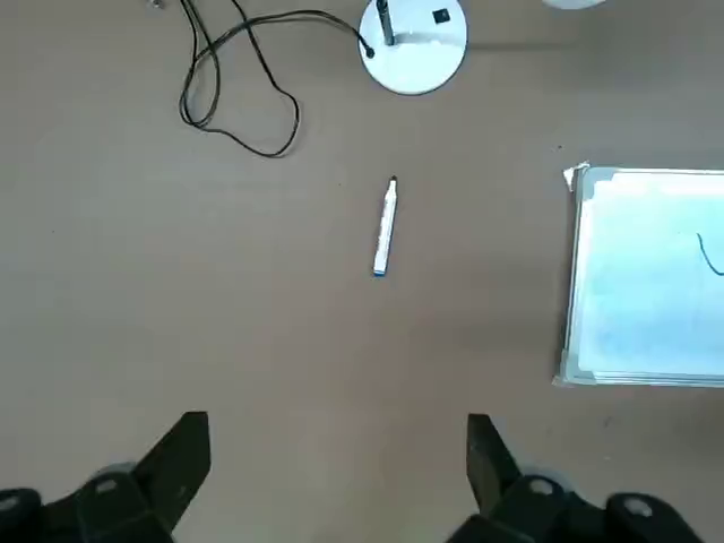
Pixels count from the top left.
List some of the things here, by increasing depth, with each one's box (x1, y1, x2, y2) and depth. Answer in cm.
- white round stand base: [360, 0, 467, 95]; 56.0 cm
- black cable: [179, 0, 374, 158]; 58.2 cm
- white marker pen: [373, 176, 397, 277]; 60.1 cm

